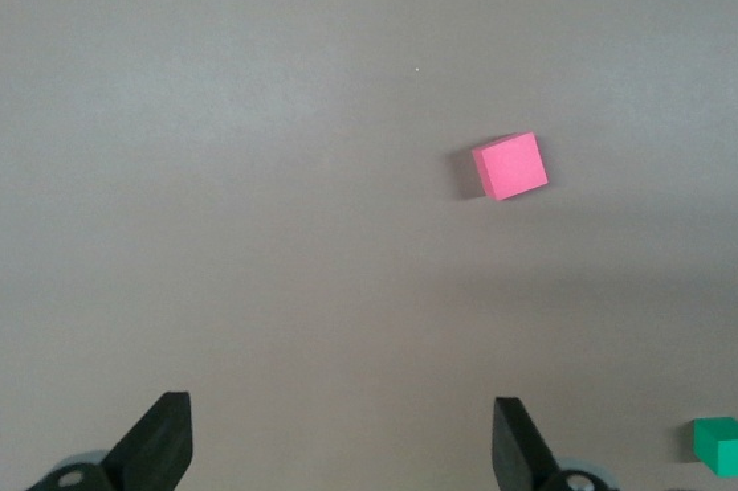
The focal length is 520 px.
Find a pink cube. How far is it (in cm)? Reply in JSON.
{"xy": [509, 166], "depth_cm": 56.4}
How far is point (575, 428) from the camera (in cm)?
67.2
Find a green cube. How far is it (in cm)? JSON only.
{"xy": [725, 446], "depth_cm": 61.9}
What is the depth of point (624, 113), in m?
0.605
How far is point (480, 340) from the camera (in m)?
0.655
